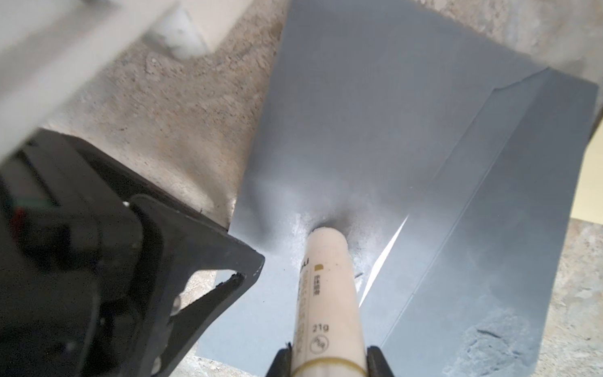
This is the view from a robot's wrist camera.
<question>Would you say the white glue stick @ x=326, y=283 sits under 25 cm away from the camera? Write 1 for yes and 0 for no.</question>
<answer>1</answer>
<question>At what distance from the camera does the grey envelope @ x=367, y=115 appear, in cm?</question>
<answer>12.7 cm</answer>
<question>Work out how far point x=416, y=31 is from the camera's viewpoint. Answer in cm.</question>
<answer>11.6 cm</answer>
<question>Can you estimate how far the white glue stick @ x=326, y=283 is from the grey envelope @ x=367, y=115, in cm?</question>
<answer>7.4 cm</answer>
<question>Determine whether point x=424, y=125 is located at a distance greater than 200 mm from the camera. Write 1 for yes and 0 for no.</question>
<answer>0</answer>
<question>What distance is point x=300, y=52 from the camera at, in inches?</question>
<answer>5.0 in</answer>
